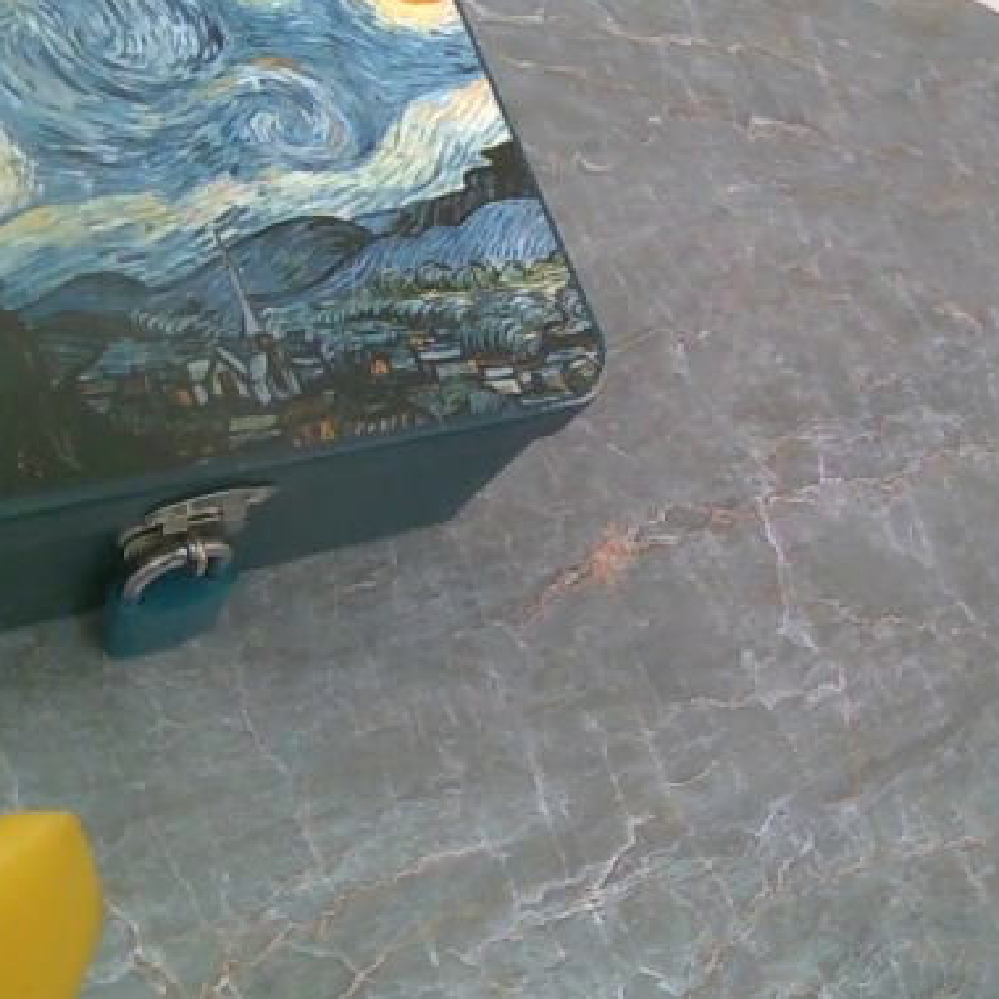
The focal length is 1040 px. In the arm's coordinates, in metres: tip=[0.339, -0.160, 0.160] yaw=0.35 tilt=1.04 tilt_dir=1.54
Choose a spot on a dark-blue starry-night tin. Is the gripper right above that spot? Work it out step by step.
Dark-blue starry-night tin: pixel (111, 243)
Going straight down, the gripper lands at: (226, 946)
Error right in the picture ≈ -0.053 m
Error up in the picture ≈ 0.103 m
Picture right, in the arm's axes = (cos(yaw), sin(yaw)) = (cos(0.35), sin(0.35)) = (0.939, 0.343)
Picture up, in the arm's axes = (-sin(yaw), cos(yaw)) = (-0.343, 0.939)
Move = error right · picture right + error up · picture up = -0.053 · (0.939, 0.343) + 0.103 · (-0.343, 0.939) = (-0.085, 0.079) m
Target = tip + move = (0.339, -0.160) + (-0.085, 0.079) = (0.254, -0.081) m
Length of the move = √((-0.085)² + 0.079²) = 0.116 m
Lined up (within 0.02 m)? 0.116 ≥ 0.02, so no
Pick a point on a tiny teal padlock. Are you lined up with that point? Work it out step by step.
Tiny teal padlock: pixel (169, 605)
Going straight down, the gripper lands at: (226, 946)
Error right in the picture ≈ -0.026 m
Error up in the picture ≈ 0.060 m
Picture right, in the arm's axes = (cos(yaw), sin(yaw)) = (cos(0.35), sin(0.35)) = (0.939, 0.343)
Picture up, in the arm's axes = (-sin(yaw), cos(yaw)) = (-0.343, 0.939)
Move = error right · picture right + error up · picture up = -0.026 · (0.939, 0.343) + 0.060 · (-0.343, 0.939) = (-0.045, 0.047) m
Target = tip + move = (0.339, -0.160) + (-0.045, 0.047) = (0.294, -0.113) m
Length of the move = √((-0.045)² + 0.047²) = 0.065 m
Lined up (within 0.02 m)? 0.065 ≥ 0.02, so no
